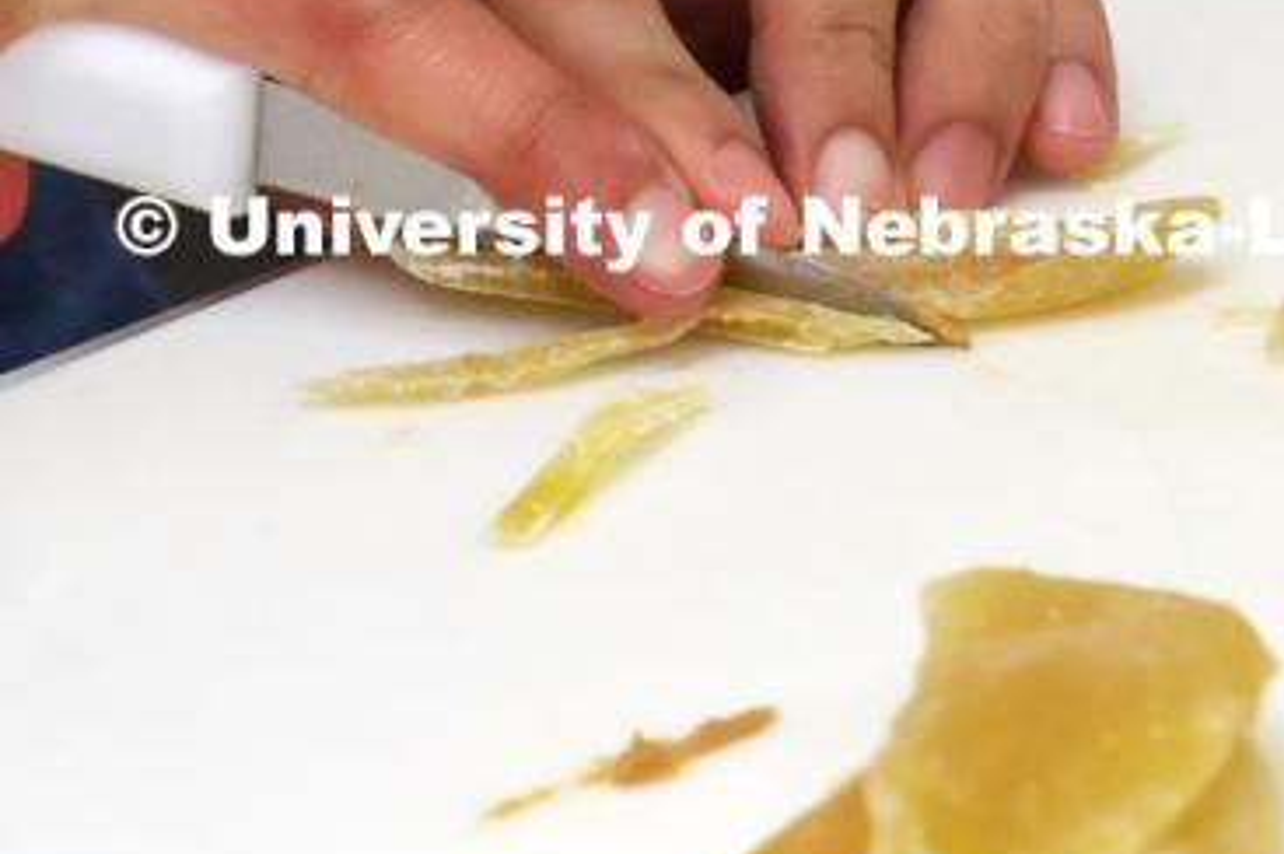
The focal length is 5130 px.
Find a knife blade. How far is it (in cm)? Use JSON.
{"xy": [432, 187], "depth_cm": 55.8}
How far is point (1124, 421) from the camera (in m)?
0.522
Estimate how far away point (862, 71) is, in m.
0.579
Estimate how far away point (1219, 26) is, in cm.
60.6
